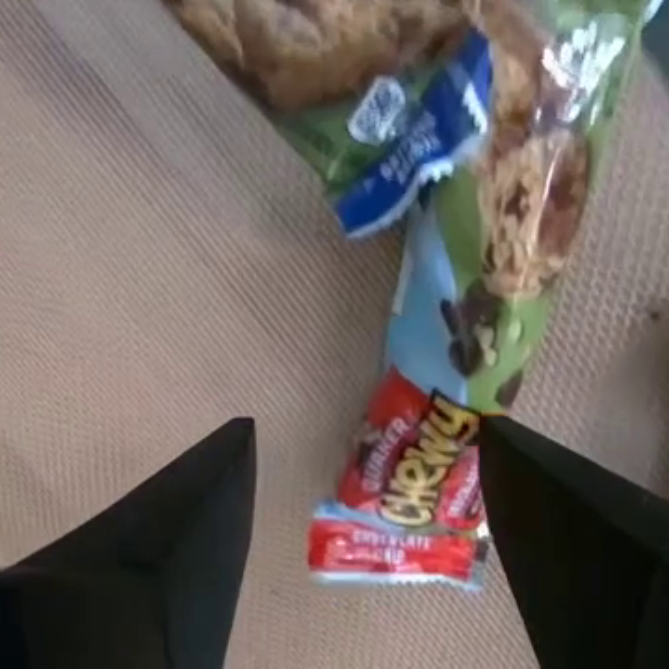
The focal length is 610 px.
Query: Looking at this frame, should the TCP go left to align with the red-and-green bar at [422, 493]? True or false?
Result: false
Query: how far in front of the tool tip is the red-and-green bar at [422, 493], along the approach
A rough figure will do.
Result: approx. 1cm
